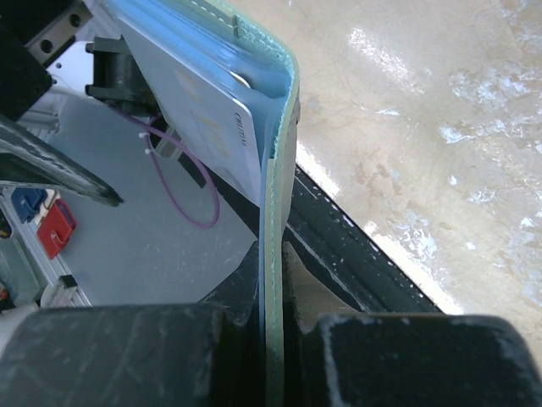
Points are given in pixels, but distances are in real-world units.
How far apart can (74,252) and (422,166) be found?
2.194ft

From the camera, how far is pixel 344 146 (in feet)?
1.314

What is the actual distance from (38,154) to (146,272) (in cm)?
49.0

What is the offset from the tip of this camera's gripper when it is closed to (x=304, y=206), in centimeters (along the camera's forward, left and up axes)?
(27.9, -3.6, 2.1)

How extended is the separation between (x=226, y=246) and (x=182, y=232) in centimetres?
8.7

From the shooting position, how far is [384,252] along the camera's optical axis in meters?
0.388

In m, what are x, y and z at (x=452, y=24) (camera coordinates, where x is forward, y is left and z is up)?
(0.336, -0.179, 0.188)

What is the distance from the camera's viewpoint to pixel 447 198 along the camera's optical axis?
35.1 centimetres

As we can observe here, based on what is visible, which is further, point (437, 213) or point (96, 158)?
point (96, 158)

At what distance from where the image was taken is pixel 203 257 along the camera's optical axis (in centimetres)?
51.0

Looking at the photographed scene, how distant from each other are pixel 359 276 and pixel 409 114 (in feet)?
0.638

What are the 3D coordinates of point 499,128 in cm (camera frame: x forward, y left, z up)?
(32.4, -21.8, 7.9)

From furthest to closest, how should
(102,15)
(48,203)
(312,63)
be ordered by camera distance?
(48,203) → (102,15) → (312,63)

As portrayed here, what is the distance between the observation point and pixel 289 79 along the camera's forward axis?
84 millimetres

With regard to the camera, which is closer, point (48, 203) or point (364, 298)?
point (364, 298)

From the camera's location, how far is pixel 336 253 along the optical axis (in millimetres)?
412

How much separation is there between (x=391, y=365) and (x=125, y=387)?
24mm

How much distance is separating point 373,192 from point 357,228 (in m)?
0.047

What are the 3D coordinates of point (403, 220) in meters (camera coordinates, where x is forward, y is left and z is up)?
(0.375, -0.142, -0.013)

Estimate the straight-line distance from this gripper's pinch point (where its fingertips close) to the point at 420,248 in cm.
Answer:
27.2

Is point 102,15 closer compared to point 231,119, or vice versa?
point 231,119

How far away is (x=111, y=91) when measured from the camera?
37.0cm

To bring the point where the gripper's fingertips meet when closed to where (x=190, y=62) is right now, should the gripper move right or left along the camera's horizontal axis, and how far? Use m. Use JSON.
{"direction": "left", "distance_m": 0.023}

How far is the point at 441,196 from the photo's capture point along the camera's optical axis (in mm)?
354

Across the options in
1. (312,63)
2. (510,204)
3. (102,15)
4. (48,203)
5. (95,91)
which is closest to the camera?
(510,204)

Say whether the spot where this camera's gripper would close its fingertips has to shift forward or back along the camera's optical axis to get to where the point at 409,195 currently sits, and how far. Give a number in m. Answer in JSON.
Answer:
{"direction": "forward", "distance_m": 0.220}

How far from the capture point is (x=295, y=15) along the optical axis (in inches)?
16.41
